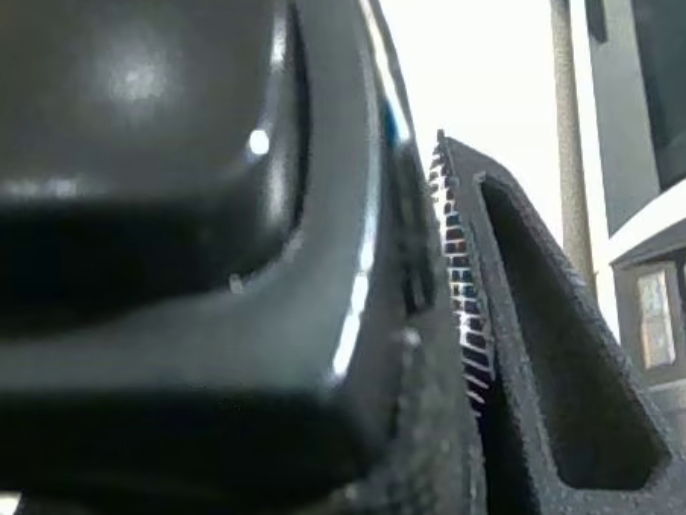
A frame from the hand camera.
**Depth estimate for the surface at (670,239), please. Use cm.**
62.8

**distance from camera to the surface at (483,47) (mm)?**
719

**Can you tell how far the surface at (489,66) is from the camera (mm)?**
715

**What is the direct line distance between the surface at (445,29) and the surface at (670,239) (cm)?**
20.5

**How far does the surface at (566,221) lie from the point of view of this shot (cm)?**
71.8

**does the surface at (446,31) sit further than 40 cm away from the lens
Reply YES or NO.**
YES

